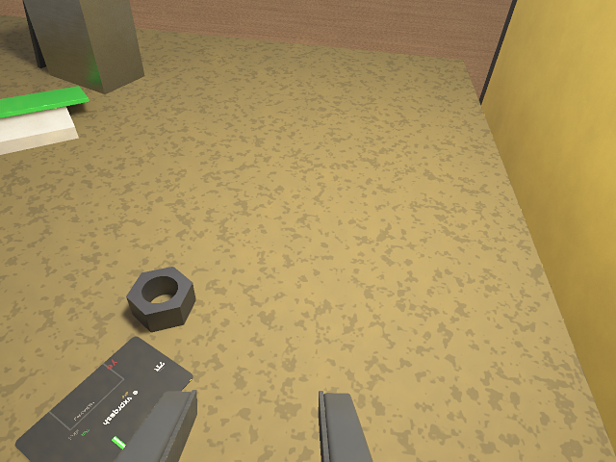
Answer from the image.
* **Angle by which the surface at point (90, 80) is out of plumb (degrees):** 0 degrees
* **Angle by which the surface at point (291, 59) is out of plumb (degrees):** 90 degrees
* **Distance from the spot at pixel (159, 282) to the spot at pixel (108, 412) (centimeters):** 9.1cm
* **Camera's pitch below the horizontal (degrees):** 42 degrees
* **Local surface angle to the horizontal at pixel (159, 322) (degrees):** 90 degrees
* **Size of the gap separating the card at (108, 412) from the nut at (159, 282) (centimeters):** 0.7cm
